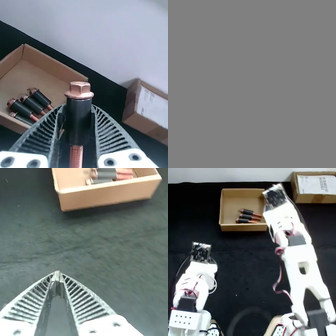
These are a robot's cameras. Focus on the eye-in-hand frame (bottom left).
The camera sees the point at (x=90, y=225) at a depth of 232 mm.
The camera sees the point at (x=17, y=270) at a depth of 197 mm.
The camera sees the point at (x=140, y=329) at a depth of 172 mm.
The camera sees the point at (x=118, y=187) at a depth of 230 mm.
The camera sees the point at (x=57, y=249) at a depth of 213 mm.
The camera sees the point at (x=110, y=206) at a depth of 249 mm.
